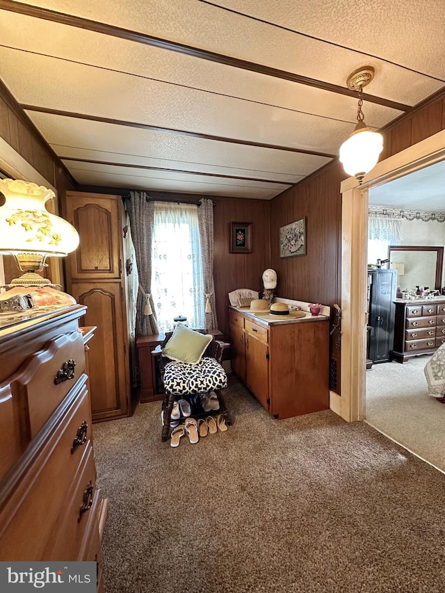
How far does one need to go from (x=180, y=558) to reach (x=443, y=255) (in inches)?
224

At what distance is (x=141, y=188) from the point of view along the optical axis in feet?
9.37

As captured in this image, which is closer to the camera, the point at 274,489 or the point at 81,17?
the point at 81,17

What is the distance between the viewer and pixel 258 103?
58.7 inches

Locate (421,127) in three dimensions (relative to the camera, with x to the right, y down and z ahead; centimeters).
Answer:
(131, -111, 157)

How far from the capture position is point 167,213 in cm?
302

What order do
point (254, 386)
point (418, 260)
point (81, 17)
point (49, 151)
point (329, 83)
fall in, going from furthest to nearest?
point (418, 260) → point (254, 386) → point (49, 151) → point (329, 83) → point (81, 17)

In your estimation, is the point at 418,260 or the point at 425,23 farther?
the point at 418,260

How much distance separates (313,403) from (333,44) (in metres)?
2.58

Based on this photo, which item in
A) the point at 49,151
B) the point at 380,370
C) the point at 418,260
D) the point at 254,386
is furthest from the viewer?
the point at 418,260

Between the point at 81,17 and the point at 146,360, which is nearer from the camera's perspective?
the point at 81,17

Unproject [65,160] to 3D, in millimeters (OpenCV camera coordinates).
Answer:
(-1429, -1242, 2180)

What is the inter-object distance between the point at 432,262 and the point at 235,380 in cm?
422

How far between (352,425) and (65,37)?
3142 millimetres

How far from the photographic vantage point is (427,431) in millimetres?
2025

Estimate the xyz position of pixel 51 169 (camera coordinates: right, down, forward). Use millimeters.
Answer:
(-1486, -1107, 2082)

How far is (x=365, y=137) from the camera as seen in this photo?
1.30 metres

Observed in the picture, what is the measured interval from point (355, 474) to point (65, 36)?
2880mm

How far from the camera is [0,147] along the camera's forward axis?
1.26 m

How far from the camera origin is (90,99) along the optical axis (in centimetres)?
143

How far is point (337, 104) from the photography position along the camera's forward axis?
1.51 metres

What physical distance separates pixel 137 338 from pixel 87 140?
77.5 inches

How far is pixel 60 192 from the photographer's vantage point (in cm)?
225
